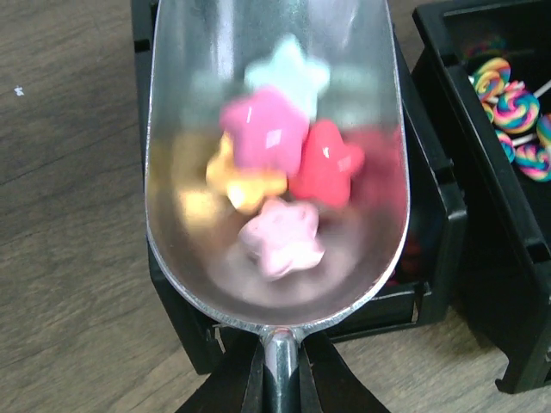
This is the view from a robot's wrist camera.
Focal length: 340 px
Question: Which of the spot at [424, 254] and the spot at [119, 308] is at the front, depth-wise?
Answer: spot at [424, 254]

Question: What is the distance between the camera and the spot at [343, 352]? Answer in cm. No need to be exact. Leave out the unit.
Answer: 18

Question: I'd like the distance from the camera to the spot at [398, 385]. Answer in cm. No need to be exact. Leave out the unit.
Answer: 18

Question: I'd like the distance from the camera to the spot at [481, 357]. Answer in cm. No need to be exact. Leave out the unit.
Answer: 18

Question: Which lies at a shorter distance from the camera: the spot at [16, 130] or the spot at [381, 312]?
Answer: spot at [381, 312]

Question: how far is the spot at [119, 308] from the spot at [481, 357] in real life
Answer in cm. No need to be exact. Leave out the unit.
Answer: 20

